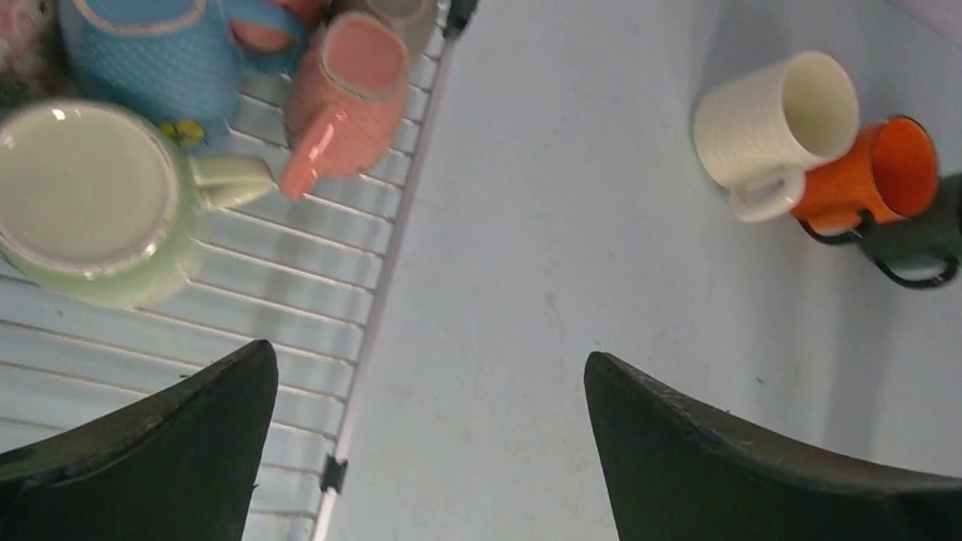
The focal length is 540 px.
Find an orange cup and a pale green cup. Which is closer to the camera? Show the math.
Orange cup: at (871, 188), depth ≈ 44.6 cm
Pale green cup: at (93, 197), depth ≈ 22.0 cm
Depths: 22.0 < 44.6
Closer: pale green cup
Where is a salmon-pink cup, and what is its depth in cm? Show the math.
Location: (347, 99)
Opposite edges: (290, 93), (394, 128)
Apparent size = √((394 − 290)² + (128 − 93)²) = 110 px
True size ≈ 5.8 cm
Depth = focal length × true size ÷ apparent size = 540 × 5.8 ÷ 110 = 28.5 cm
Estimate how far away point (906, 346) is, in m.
0.57
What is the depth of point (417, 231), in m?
0.40
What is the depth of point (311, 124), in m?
0.27
